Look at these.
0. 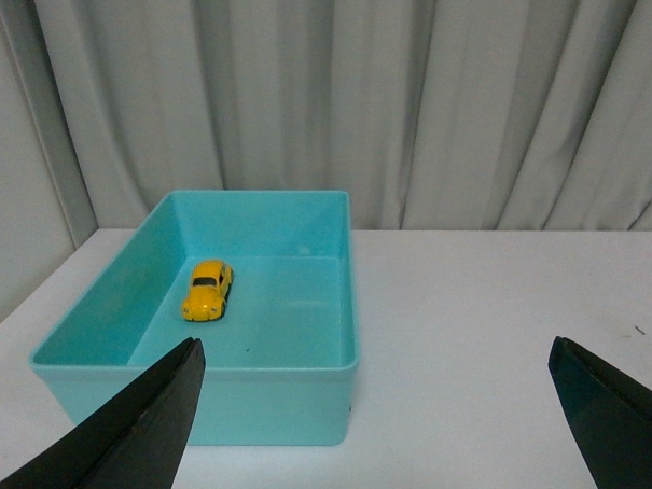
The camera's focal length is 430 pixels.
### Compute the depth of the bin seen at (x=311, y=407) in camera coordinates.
32.8 cm or so.

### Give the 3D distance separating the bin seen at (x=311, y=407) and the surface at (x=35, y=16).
About 57.7 cm apart.

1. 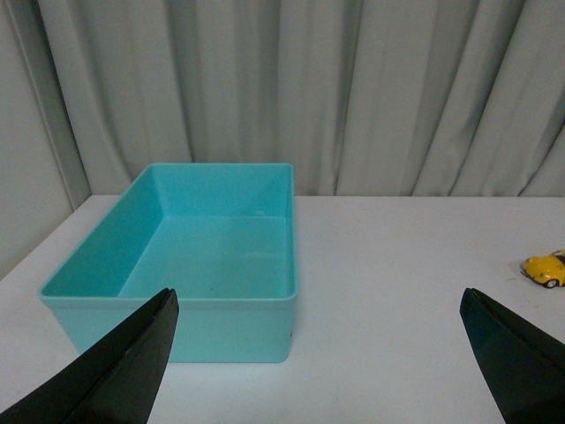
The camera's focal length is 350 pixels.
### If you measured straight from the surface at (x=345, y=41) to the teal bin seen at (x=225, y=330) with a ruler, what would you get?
Roughly 44.4 cm.

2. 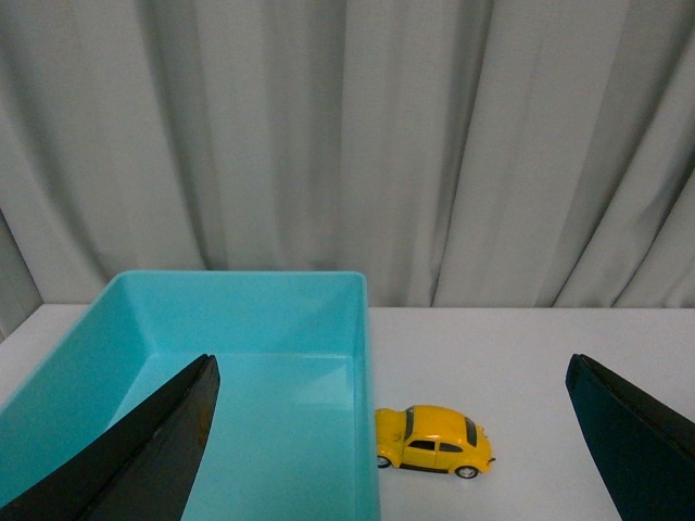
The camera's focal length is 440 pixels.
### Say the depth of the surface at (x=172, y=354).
Maybe 46.1 cm.

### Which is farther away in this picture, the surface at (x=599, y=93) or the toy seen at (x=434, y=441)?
The surface at (x=599, y=93) is further.

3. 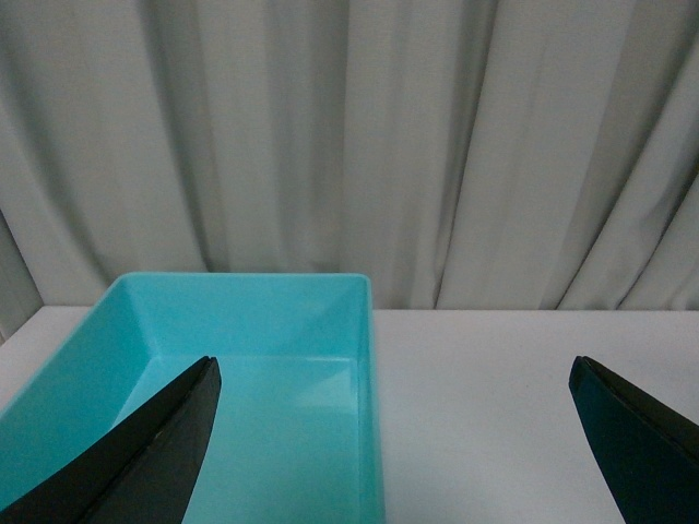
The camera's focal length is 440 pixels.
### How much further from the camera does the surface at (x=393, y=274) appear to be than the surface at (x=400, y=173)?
7.6 cm farther.

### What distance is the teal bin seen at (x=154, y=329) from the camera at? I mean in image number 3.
Estimated at 44.5 cm.

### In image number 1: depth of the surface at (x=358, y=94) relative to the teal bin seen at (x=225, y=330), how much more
Roughly 23.2 cm farther from the camera.

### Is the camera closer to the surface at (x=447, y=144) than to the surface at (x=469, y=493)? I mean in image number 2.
No.

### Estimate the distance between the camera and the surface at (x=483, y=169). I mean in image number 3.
About 43.6 cm.

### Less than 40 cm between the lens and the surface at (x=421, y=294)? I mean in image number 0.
No.

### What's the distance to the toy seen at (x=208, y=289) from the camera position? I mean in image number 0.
Close to 48.7 cm.

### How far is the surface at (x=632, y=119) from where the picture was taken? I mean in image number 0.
The surface at (x=632, y=119) sits about 56.7 cm away.

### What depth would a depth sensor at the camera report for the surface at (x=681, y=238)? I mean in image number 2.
Maybe 49.1 cm.

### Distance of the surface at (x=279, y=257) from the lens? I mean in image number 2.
About 49.0 cm.

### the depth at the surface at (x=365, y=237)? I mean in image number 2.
Looks like 49.1 cm.

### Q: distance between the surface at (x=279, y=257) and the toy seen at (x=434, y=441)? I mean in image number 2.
Looks like 25.6 cm.

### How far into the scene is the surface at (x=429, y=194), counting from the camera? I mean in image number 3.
About 45.9 cm from the camera.

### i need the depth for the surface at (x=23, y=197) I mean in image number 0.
Its depth is about 53.6 cm.

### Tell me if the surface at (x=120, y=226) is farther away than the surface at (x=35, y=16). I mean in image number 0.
Yes.

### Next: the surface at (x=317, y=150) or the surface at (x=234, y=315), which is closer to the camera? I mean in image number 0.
It looks like the surface at (x=234, y=315) is nearer.

